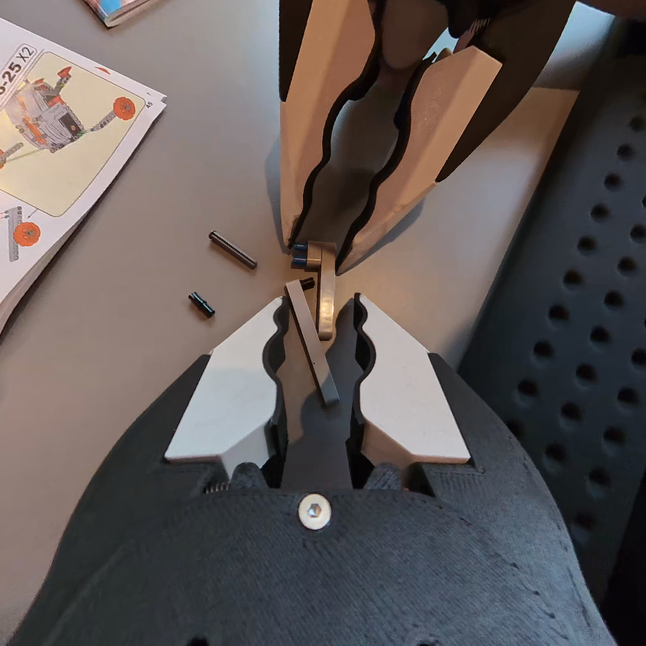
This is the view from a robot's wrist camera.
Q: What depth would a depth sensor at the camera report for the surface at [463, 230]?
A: Looks like 16.7 cm.
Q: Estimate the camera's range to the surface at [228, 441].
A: I'd estimate 6.6 cm.
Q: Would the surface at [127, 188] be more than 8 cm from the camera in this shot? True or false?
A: true
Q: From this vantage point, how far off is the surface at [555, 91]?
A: It's 18.2 cm away.
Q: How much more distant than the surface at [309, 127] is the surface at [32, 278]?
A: That's about 3.2 cm.
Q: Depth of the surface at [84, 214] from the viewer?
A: 15.4 cm, roughly.
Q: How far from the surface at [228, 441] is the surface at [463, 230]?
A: The distance is about 17.2 cm.
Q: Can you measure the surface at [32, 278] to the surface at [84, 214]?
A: Approximately 4.4 cm.
